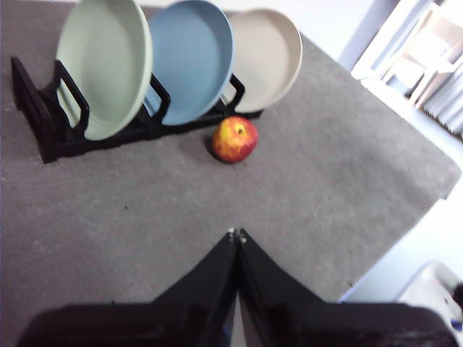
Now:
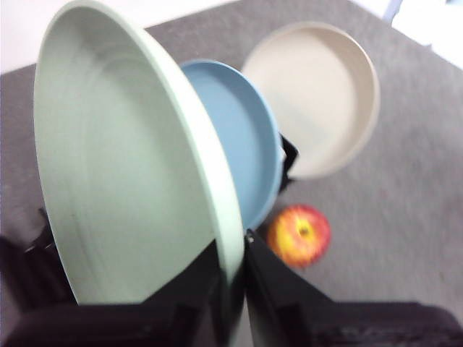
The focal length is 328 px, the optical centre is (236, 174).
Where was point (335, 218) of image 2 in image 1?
[263, 148]
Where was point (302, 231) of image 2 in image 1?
[238, 130]
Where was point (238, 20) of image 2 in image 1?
hidden
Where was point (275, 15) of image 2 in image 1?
hidden
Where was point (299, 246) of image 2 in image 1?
[234, 137]
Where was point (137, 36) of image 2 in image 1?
out of view
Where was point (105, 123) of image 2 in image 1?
out of view
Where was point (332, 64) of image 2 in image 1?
[278, 37]
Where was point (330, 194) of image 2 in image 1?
[263, 134]
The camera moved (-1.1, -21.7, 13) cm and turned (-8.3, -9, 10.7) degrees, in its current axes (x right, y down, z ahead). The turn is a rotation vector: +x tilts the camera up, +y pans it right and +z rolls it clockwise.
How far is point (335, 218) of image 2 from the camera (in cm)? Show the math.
Match in image 1: (263, 148)
Lens distortion: small
With the camera's turn undone = (263, 148) rotated by (8.3, 9, -10.7) degrees = (307, 88)
Shift in y = 88 - 218 = -130 px
Pixels from centre = 88 - 174 = -86 px
Depth = (focal length * move down - pixels from centre * move ahead) / shift = (328 * (-21.7) - (-86) * 13) / (-130) = (-7117.6 - (-1118)) / (-130) = -5999.6 / (-130) = 46.2 cm
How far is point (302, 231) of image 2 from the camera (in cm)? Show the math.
Match in image 1: (238, 130)
Lens distortion: small
With the camera's turn undone = (238, 130) rotated by (8.3, 9, -10.7) degrees = (277, 75)
Shift in y = 75 - 231 = -156 px
Pixels from centre = 75 - 174 = -99 px
Depth = (focal length * move down - pixels from centre * move ahead) / shift = (328 * (-21.7) - (-99) * 13) / (-156) = (-7117.6 - (-1287)) / (-156) = -5830.6 / (-156) = 37.4 cm
